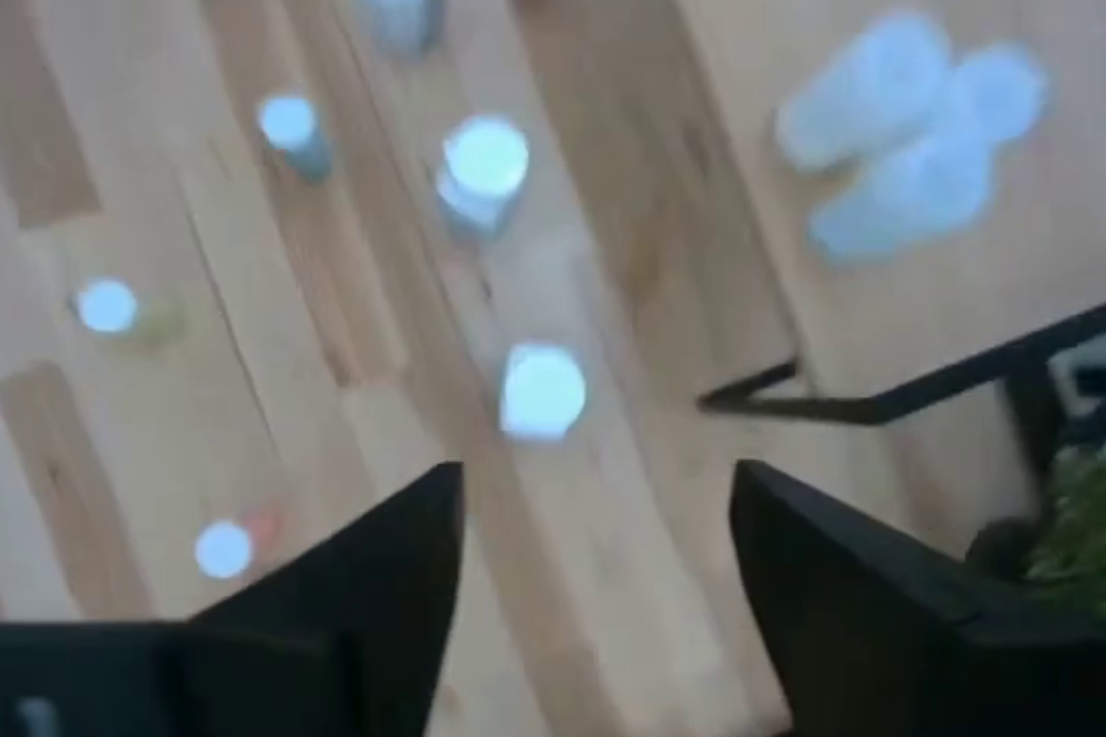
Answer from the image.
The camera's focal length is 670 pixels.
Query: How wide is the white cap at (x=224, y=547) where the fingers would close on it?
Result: 1.1 in
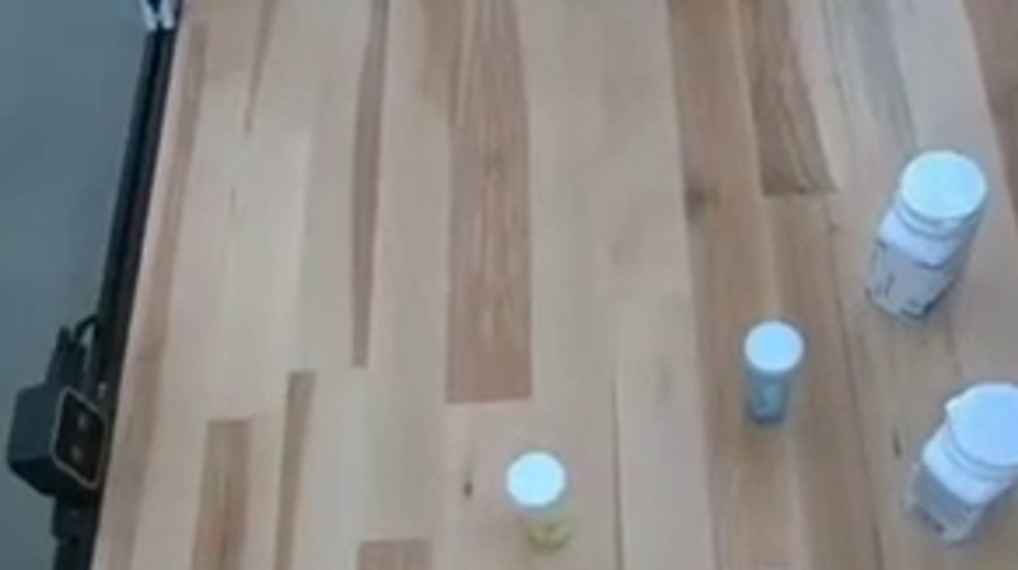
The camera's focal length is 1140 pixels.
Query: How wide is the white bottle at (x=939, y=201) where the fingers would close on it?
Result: 1.6 in
